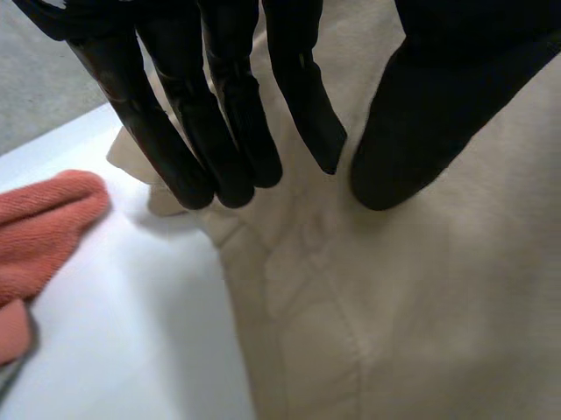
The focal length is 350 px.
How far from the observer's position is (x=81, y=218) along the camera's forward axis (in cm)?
24.3

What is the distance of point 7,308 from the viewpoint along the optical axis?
0.181 meters

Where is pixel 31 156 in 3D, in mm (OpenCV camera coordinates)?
(-359, -82, 489)

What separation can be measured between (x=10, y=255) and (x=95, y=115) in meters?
0.423

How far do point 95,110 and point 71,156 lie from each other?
0.606 ft

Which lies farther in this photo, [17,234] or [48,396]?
[17,234]

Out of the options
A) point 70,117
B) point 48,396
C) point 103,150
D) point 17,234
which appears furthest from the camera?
point 70,117

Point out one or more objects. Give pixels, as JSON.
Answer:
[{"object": "beige cloth", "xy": [421, 298]}]

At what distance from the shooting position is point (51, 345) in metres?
0.180

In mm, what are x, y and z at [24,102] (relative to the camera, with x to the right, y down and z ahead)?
(-398, -171, 527)

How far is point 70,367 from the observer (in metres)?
0.167

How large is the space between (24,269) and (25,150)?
40.2 centimetres

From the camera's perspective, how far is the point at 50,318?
0.195 metres

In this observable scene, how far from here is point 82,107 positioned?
0.580 meters

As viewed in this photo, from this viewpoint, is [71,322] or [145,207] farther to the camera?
[145,207]

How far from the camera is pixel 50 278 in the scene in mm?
220

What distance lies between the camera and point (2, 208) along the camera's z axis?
0.203 meters

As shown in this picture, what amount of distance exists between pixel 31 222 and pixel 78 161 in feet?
0.765
